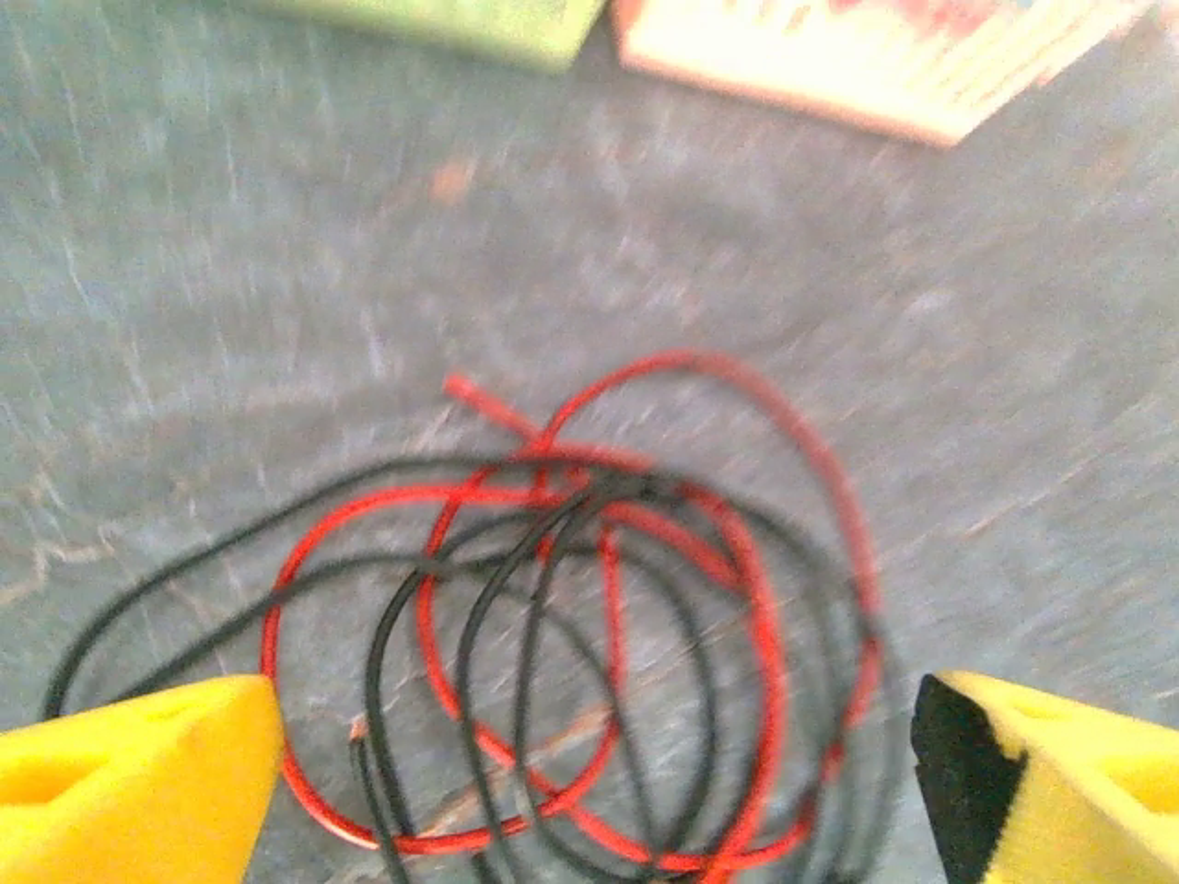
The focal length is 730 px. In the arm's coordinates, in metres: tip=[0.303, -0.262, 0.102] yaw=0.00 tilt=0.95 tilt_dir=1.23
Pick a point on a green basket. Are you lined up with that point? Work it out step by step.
Green basket: at (529, 32)
Spot straight below the gripper: (428, 738)
Offset right in the picture ≈ 0.011 m
Offset up in the picture ≈ 0.227 m
Picture right, in the arm's axes = (cos(yaw), sin(yaw)) = (cos(0.00), sin(0.00)) = (1.000, 0.000)
Picture up, in the arm's axes = (-sin(yaw), cos(yaw)) = (0.000, 1.000)
Move = offset right × picture right + offset up × picture up = 0.011 × (1.000, 0.000) + 0.227 × (0.000, 1.000) = (0.011, 0.227) m
Goal = tip + move = (0.303, -0.262) + (0.011, 0.227) = (0.314, -0.035) m
Length of the move = √(0.011² + 0.227²) = 0.227 m
Lined up (within 0.02 m)? 0.227 ≥ 0.02, so no
